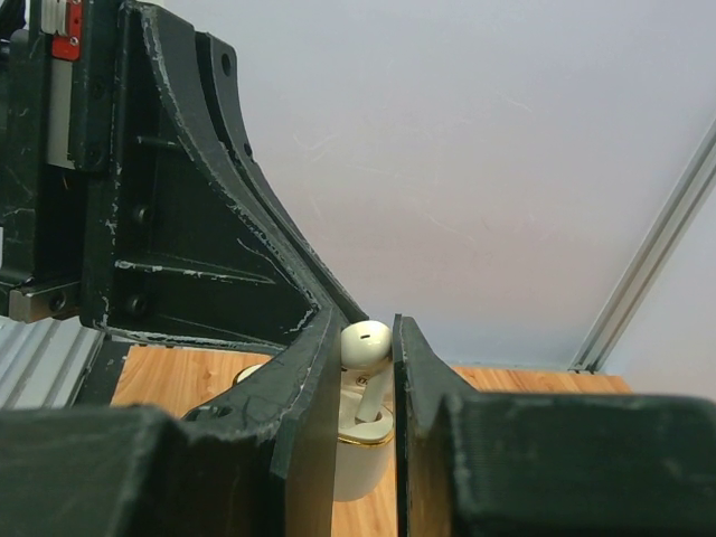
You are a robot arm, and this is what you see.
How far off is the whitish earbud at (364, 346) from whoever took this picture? 5.5 in
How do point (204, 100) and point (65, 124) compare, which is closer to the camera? Point (65, 124)
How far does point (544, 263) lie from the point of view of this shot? 26.4 in
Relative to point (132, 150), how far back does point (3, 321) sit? 15.8 in
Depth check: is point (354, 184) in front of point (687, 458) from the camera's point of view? No
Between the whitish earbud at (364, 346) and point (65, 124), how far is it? 4.0 in
